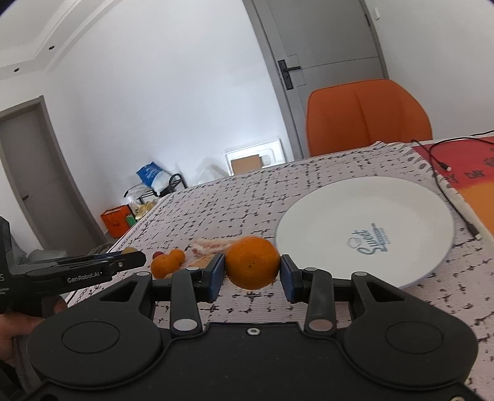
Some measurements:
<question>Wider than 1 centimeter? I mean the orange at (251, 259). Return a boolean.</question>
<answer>true</answer>
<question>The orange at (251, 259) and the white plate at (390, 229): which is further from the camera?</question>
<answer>white plate</answer>
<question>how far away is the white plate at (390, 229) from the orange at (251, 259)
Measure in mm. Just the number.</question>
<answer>205</answer>
